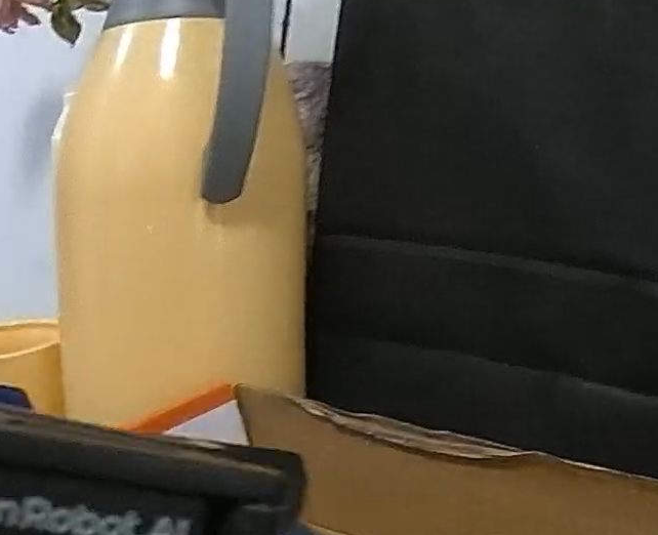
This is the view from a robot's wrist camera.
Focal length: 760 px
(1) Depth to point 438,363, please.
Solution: 0.454 m or so.
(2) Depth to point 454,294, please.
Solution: 0.446 m or so.
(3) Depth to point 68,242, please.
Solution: 0.391 m or so.
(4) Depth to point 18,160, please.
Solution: 0.804 m or so.
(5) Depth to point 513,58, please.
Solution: 0.418 m or so.
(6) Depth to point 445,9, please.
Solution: 0.440 m or so.
